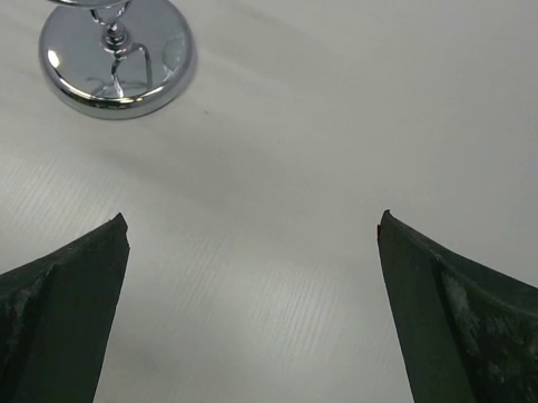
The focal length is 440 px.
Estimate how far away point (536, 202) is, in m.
0.455
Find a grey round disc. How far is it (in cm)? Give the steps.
Location: (75, 60)
Edges: (46, 74), (192, 39)
Size in pixels = √((192 - 46)² + (74 - 39)²) = 150 px
Real size ≈ 14.1 cm
Distance from the camera = focal length × real size / size in pixels = 440 × 14.1 / 150 = 41.4 cm
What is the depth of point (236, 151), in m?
0.421
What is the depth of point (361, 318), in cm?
38.6
